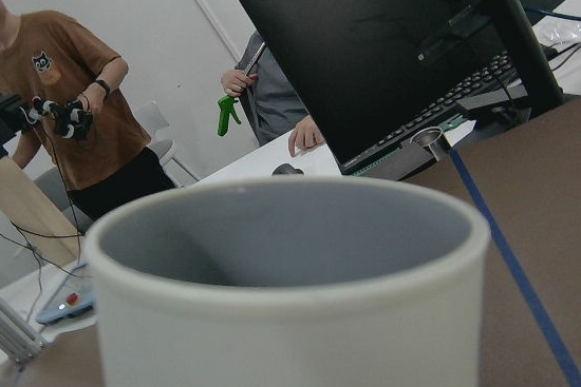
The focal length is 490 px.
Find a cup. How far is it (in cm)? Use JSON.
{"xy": [279, 296], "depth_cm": 7.7}
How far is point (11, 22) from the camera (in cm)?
187.9
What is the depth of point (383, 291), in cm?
8.0
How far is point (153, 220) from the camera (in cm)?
13.2
